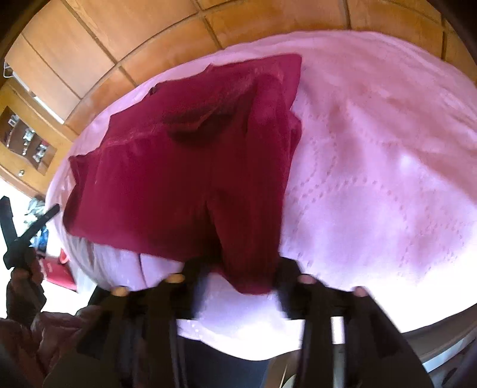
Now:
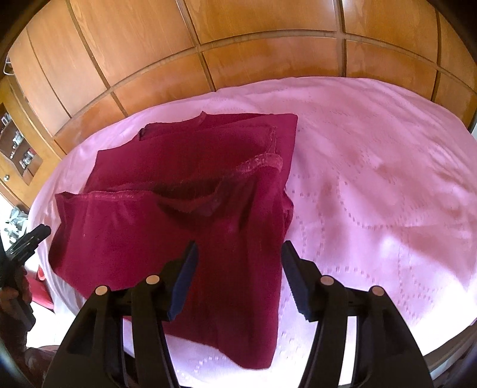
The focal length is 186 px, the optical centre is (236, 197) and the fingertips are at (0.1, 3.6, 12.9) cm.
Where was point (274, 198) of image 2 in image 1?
[275, 103]
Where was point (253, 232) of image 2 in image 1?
[255, 132]
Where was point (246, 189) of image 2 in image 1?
[247, 99]
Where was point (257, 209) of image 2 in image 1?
[258, 112]
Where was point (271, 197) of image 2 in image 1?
[272, 102]
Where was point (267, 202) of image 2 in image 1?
[268, 105]
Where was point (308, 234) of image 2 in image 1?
[319, 148]
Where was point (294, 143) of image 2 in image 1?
[299, 75]
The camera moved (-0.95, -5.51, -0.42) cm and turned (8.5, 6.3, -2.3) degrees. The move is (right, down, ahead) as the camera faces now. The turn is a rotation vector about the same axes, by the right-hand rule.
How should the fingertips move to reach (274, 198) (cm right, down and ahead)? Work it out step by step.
Same point in image 1: (275, 103)
Lens distortion: too large to triangulate
Depth by eye ≈ 16.3 cm
Right of the camera = (x − centre x) × depth ÷ focal length = (274 − 236) × 16.3 ÷ 186 = 3.3 cm
Down from the camera = (y − centre y) × depth ÷ focal length = (198 − 197) × 16.3 ÷ 186 = 0.1 cm
Offset = (right, down, depth) − fingertips = (3.3, 0.1, 16.3) − (0.1, 3.6, 12.9) = (3.2, -3.5, 3.4) cm
Would closing now pinch that exact spot? no
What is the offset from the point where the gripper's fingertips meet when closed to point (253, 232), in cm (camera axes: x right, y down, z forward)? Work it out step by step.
Same point in image 1: (255, 132)
Lens distortion: small
Without the rotation = (255, 132) rotated by (-8.5, -6.3, 2.3) degrees = (236, 162)
Parallax in y = 162 − 232 = -70 px
Pixels from centre = 162 − 197 = -35 px
Depth = (focal length × move down − pixels from centre × move ahead) ÷ parallax = (186 × (-5.51) − (-35) × (-0.42)) ÷ (-70) = (-1024.86 − 14.7) ÷ (-70) = -1039.56 ÷ (-70) = 14.9 cm
Right of the camera = (x − centre x) × depth ÷ focal length = (253 − 236) × 14.9 ÷ 186 = 1.4 cm
Down from the camera = (y − centre y) × depth ÷ focal length = (232 − 197) × 14.9 ÷ 186 = 2.8 cm
Offset = (right, down, depth) − fingertips = (1.4, 2.8, 14.9) − (0.1, 3.6, 12.9) = (1.3, -0.8, 2.0) cm
Would closing now pinch that exact spot? no
